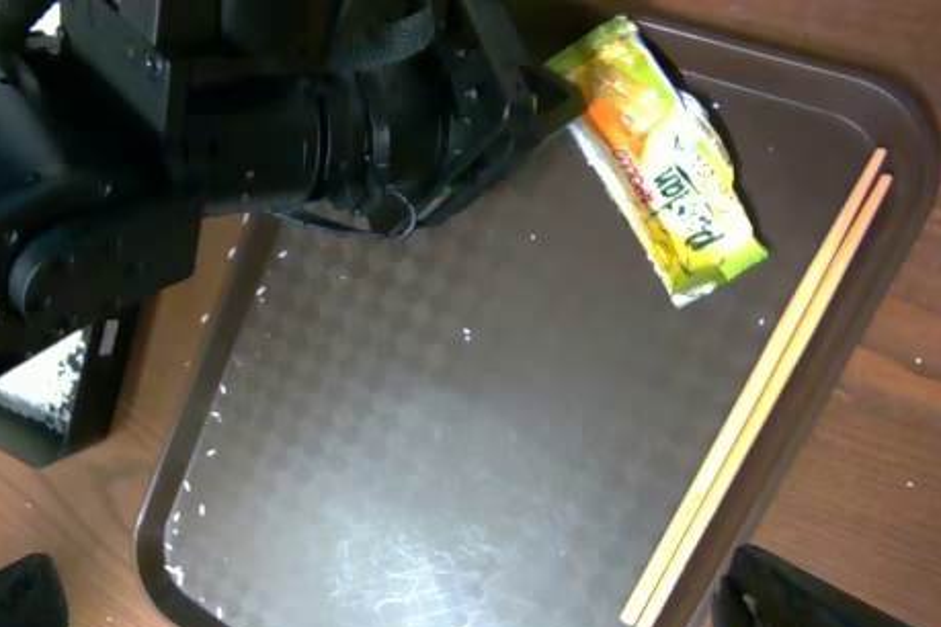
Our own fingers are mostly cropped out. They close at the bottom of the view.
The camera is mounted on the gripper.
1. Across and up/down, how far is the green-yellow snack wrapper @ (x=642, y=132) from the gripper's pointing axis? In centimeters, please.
12.3cm right; 4.2cm up
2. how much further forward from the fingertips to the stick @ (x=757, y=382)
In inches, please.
about 8.0in
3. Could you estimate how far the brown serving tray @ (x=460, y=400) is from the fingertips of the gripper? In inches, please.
about 10.4in
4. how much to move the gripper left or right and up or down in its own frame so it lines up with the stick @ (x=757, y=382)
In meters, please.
0.172m right; 0.061m down
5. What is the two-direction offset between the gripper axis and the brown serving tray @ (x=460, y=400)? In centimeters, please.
4.1cm right; 9.3cm down
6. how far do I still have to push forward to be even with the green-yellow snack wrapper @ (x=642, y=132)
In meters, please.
about 0.260m
